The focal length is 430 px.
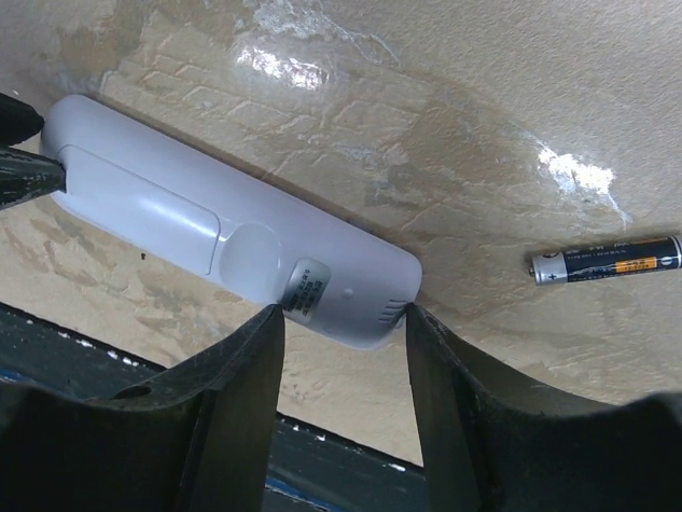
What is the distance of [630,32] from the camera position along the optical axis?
0.101m

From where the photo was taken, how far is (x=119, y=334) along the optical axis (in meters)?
0.224

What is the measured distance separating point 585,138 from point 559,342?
7.5 centimetres

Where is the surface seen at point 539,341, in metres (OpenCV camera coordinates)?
(0.074, 0.032, 0.155)

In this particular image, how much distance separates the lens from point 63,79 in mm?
151

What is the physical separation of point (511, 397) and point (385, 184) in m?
0.086

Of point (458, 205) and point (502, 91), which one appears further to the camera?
point (458, 205)

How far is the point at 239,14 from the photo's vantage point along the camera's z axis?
123mm

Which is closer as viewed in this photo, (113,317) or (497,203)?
(497,203)

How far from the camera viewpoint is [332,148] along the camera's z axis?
0.452 ft

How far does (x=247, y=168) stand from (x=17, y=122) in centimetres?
7.4

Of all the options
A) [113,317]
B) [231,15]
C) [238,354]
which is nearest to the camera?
[238,354]

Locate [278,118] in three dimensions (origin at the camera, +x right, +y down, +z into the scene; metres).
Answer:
(-0.020, -0.044, 0.137)

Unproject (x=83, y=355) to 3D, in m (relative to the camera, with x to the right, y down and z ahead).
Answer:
(-0.145, 0.056, 0.238)

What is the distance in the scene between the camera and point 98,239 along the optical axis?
0.190 meters

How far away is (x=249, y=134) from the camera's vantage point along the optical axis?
0.143m

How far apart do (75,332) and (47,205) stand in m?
0.082

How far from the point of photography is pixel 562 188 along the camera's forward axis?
0.408 ft

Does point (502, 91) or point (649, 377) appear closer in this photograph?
point (502, 91)

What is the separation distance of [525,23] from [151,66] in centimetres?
11.4

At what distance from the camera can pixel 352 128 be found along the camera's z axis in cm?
13.2

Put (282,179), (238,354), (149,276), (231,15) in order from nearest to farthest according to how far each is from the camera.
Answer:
(238,354)
(231,15)
(282,179)
(149,276)
